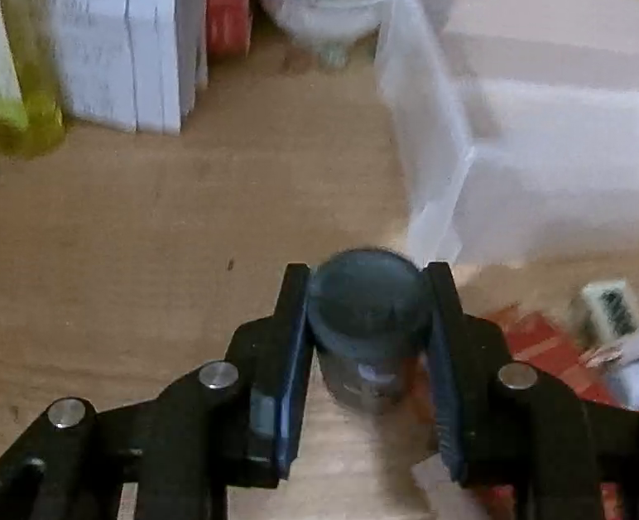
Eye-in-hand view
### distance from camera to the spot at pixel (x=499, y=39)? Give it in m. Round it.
0.29 meters

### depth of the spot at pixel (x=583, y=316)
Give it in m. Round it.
0.20 meters

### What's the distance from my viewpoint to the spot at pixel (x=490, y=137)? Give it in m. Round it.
0.28 meters

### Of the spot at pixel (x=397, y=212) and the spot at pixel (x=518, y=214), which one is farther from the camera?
The spot at pixel (x=397, y=212)

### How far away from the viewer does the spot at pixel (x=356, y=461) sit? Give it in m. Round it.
0.17 meters

